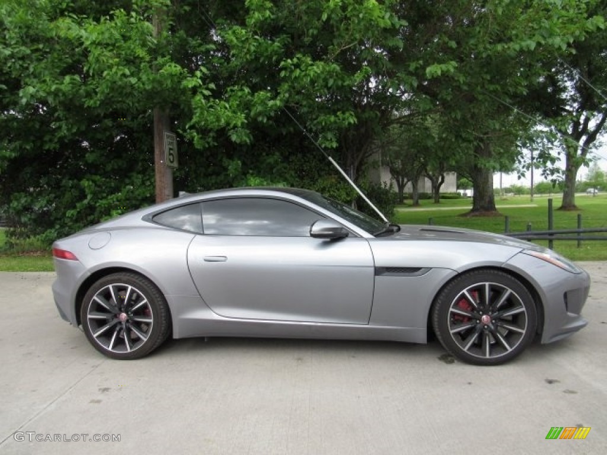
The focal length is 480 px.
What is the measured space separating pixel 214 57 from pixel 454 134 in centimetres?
448

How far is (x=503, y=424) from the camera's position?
9.62 ft

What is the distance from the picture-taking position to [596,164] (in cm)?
932

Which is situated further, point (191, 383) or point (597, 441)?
point (191, 383)

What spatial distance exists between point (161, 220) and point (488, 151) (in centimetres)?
695

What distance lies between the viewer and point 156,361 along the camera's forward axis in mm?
4113

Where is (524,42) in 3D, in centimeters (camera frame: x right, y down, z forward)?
(320, -267, 692)

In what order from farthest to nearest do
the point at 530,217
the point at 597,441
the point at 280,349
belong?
the point at 530,217, the point at 280,349, the point at 597,441

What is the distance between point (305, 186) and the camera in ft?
31.4

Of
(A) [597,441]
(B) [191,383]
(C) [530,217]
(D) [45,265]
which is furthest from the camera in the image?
(C) [530,217]

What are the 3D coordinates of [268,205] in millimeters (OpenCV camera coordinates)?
(-306, -191, 4219)

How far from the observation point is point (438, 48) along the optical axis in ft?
25.9

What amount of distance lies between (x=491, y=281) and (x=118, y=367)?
312 centimetres

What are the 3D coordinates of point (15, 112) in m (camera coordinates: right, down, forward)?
(-5.41, -2.16, 8.98)

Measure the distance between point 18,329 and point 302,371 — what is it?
3370 millimetres

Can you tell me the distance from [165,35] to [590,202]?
43.2 m

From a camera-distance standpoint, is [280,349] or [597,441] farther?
[280,349]

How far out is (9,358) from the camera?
14.1 feet

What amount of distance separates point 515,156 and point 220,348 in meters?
6.44

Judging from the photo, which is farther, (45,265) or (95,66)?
(45,265)

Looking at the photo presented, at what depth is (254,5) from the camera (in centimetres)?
686

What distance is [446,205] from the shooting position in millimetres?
43188

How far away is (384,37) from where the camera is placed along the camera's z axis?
7.35m
